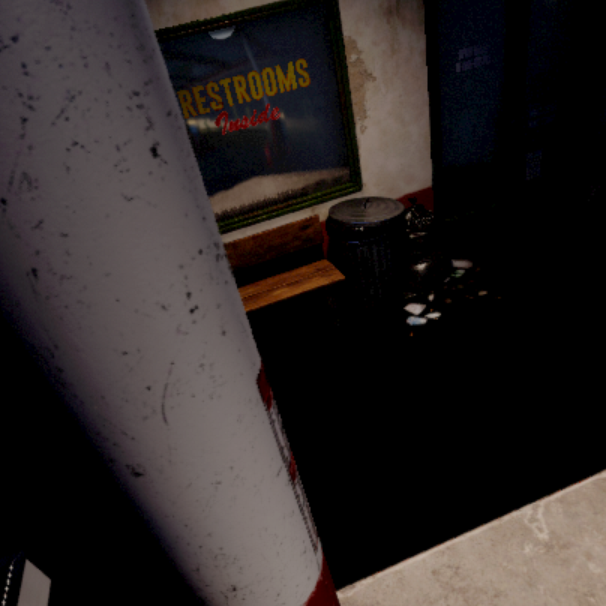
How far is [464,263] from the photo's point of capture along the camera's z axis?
499 centimetres

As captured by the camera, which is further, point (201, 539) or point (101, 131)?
point (201, 539)

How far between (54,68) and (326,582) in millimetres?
1003

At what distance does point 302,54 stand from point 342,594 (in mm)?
3863

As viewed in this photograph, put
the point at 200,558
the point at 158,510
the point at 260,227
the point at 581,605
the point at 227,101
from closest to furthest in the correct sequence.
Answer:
the point at 158,510 → the point at 200,558 → the point at 581,605 → the point at 227,101 → the point at 260,227

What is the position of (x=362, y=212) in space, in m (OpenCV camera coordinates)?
(0.51, -0.76, 4.16)

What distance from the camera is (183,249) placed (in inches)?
21.1

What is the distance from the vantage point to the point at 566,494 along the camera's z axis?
2.40 m

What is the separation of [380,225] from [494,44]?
209cm

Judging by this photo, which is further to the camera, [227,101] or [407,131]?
[407,131]

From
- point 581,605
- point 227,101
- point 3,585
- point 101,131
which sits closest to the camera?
point 101,131

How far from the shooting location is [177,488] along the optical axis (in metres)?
0.65

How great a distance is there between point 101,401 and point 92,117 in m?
0.31

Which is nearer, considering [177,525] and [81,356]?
[81,356]

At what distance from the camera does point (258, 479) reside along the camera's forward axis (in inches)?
28.0

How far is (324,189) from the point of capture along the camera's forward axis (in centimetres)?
460

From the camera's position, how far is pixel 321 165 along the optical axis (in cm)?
449

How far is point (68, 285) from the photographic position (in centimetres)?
48

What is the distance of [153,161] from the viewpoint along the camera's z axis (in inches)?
19.3

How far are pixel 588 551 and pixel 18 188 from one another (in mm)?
2649

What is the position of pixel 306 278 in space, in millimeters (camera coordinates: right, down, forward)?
(36, -213, 4405)

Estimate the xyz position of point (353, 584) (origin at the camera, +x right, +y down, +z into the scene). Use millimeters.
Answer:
(246, 1382, 2251)

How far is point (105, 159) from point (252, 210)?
161 inches
